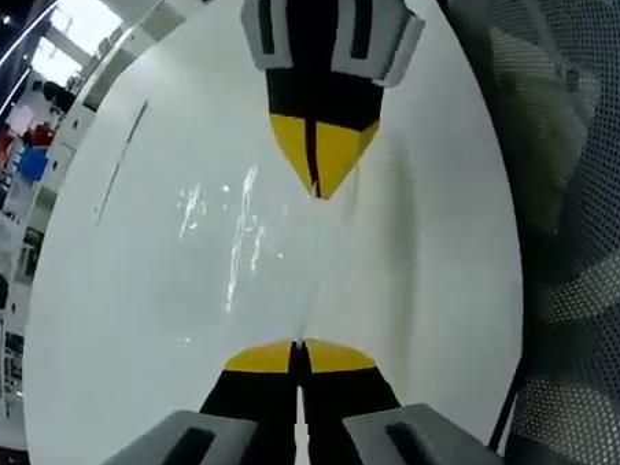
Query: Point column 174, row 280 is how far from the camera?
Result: 27.2 cm
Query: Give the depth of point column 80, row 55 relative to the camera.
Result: 318.8 cm
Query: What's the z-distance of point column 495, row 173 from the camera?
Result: 16.3 cm
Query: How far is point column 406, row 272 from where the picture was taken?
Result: 17.4 cm
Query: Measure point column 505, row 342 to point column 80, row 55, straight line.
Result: 604.9 cm
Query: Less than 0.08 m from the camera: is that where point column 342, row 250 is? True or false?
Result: false
